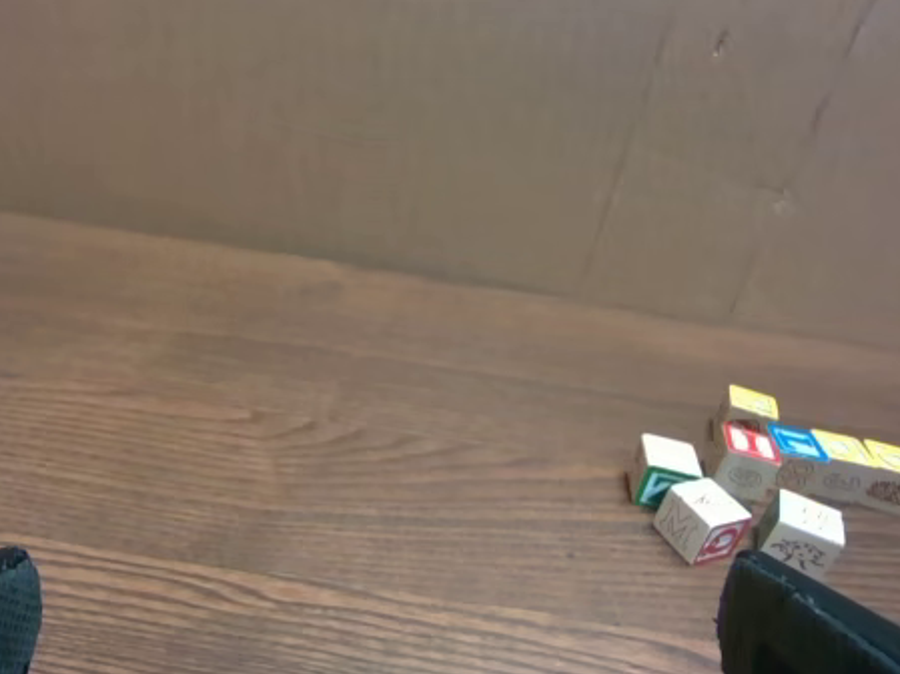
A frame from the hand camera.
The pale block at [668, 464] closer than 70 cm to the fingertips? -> Yes
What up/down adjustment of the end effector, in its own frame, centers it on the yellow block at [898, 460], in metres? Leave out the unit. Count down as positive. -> 0.160
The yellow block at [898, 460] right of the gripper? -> Yes
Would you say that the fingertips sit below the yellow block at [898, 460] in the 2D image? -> Yes
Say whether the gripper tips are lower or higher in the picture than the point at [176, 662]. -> Higher
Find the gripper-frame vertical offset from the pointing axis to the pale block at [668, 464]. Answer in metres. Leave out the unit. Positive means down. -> 0.142
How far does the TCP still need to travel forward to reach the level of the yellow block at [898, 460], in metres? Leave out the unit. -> 0.257
